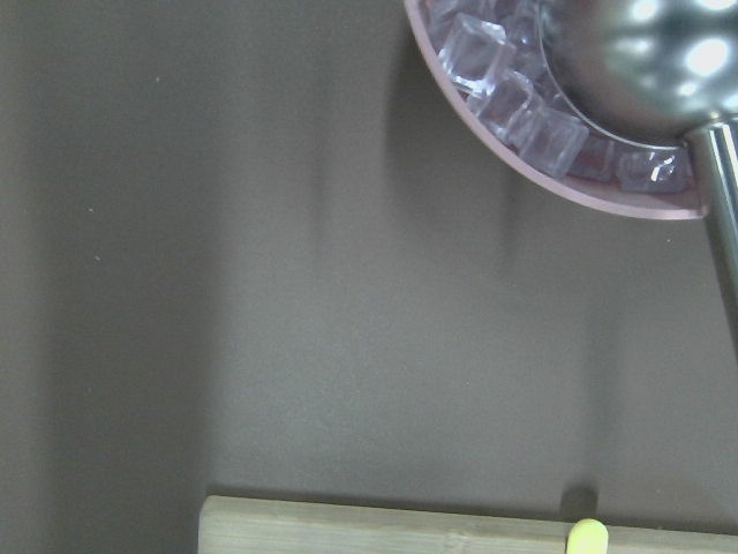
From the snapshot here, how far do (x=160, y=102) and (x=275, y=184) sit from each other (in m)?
0.07

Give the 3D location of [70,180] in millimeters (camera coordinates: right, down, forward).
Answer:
(-154, -49, 274)

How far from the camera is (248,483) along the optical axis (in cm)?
31.0

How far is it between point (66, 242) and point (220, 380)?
109 mm

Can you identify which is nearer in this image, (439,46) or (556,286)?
(439,46)

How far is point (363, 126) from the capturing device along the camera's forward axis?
0.894 ft

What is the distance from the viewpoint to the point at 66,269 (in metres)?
0.28

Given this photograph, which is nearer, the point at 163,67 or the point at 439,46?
the point at 439,46

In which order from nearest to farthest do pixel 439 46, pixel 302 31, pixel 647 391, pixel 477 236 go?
pixel 439 46, pixel 302 31, pixel 477 236, pixel 647 391

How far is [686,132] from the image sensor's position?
17.9 cm

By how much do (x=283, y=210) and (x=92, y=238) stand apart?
101 mm

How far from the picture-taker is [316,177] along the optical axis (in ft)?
0.91

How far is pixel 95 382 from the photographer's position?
0.30 metres

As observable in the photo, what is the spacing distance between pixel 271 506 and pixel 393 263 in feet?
0.51

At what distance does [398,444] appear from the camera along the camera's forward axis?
0.31 m

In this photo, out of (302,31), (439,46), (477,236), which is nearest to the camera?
(439,46)

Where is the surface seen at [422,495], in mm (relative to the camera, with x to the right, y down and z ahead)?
(31, 130, 314)

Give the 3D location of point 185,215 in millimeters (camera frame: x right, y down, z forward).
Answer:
(-97, -31, 279)

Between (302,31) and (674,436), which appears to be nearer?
(302,31)

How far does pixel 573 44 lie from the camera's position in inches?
7.55

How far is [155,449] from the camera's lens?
304 mm

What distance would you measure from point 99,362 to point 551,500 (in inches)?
10.70

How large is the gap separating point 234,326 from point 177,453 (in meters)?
0.08
